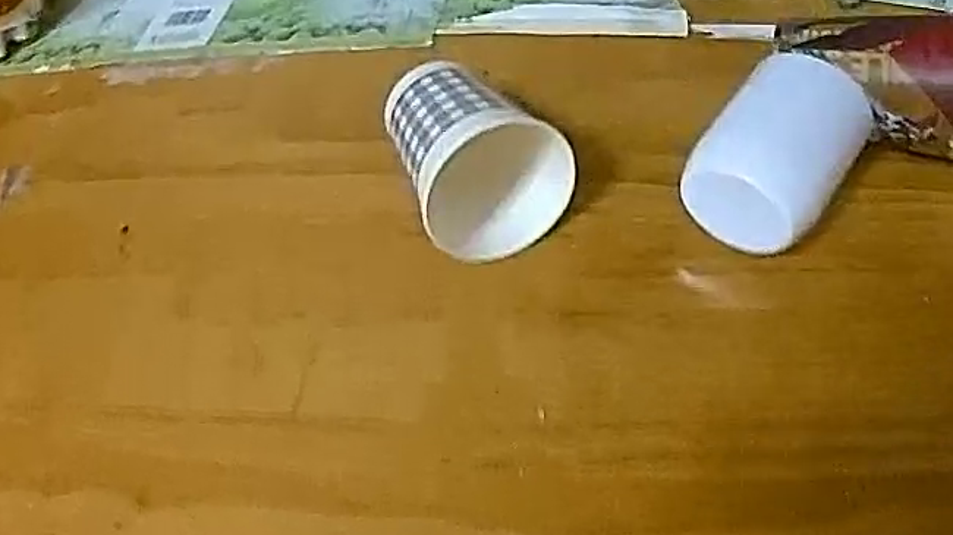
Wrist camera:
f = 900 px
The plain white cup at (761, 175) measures 0.062 m across.
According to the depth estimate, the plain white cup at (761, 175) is 0.378 m from the camera.
